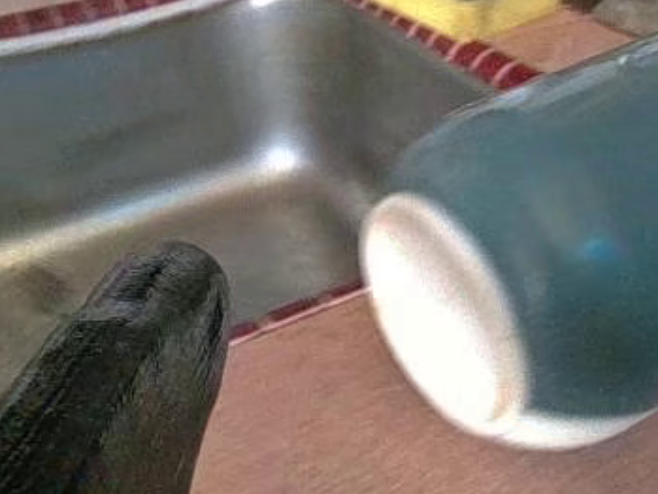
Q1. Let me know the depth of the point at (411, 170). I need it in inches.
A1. 6.3 inches

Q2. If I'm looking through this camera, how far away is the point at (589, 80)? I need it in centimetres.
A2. 16.2 centimetres

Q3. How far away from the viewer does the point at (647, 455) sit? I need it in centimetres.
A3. 17.3 centimetres

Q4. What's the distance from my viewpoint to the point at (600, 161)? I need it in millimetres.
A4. 144 millimetres

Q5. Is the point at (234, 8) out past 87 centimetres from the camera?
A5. no

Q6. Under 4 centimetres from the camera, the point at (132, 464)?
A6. no

